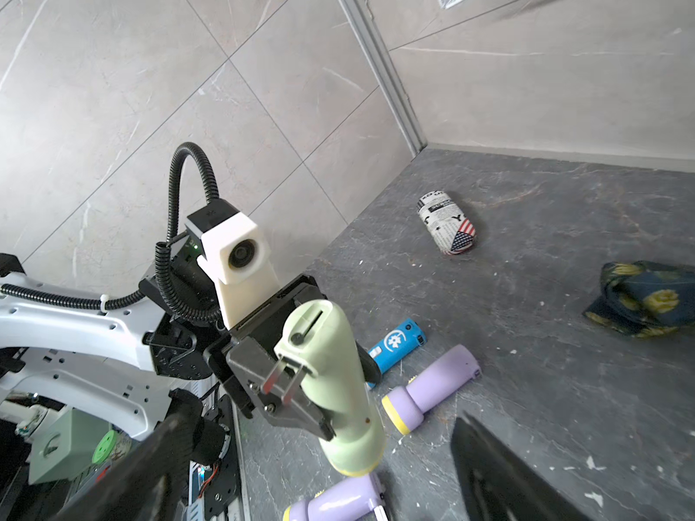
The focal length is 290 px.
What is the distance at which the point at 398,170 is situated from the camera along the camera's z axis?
85.5cm

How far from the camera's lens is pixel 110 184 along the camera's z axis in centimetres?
56.2

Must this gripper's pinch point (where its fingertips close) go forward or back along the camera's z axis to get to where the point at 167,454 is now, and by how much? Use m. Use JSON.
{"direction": "back", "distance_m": 0.025}

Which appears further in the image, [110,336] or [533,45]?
[533,45]

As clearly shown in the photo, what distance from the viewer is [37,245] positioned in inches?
21.19

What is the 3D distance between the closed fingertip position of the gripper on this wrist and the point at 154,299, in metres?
0.22

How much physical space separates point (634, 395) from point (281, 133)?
0.70 meters

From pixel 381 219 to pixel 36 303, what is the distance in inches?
23.14

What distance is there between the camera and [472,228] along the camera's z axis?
0.48m

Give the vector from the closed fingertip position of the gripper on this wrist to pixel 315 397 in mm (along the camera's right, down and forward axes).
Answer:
(-10, 16, 58)

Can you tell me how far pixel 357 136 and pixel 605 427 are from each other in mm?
688

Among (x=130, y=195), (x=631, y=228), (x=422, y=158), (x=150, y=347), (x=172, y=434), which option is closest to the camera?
(x=172, y=434)

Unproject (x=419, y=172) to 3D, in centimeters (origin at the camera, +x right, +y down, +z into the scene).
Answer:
(17.0, -20.0, 72.2)

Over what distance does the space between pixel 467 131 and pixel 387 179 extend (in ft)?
0.80

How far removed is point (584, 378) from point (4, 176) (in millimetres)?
919

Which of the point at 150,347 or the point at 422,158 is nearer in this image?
the point at 150,347

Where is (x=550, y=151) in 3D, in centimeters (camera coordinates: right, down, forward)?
(34.9, -17.7, 53.9)

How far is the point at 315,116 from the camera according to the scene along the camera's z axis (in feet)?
2.30

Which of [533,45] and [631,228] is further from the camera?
[533,45]

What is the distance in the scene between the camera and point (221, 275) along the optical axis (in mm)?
173

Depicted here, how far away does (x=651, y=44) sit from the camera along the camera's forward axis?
1.174ft

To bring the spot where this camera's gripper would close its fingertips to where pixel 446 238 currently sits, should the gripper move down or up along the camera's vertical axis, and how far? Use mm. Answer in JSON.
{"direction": "up", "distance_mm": 84}

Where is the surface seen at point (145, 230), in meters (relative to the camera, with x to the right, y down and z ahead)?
(-0.454, -0.063, 0.617)

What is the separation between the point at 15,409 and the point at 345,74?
57.06 inches

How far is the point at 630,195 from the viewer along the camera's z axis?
0.40 m

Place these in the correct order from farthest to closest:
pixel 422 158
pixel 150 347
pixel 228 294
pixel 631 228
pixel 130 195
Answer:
1. pixel 422 158
2. pixel 130 195
3. pixel 631 228
4. pixel 150 347
5. pixel 228 294

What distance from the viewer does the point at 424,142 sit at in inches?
31.83
